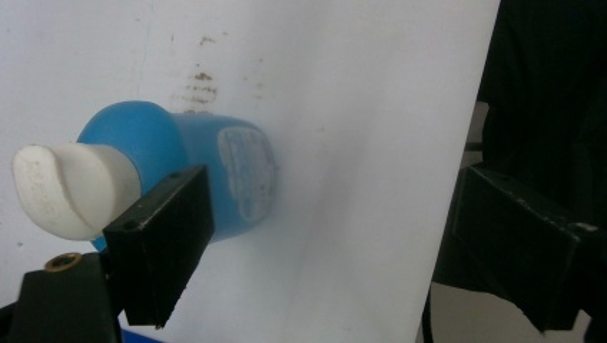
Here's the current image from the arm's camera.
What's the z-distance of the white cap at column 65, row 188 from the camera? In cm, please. About 9.1 cm from the camera.
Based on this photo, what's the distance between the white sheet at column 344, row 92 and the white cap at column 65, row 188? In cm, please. Just about 22.1 cm.
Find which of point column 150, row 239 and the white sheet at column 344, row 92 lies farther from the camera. My answer is the white sheet at column 344, row 92.
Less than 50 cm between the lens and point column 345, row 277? Yes.
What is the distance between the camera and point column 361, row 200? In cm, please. I'd say 27.4 cm.
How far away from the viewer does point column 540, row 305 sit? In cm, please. The depth is 7.1 cm.
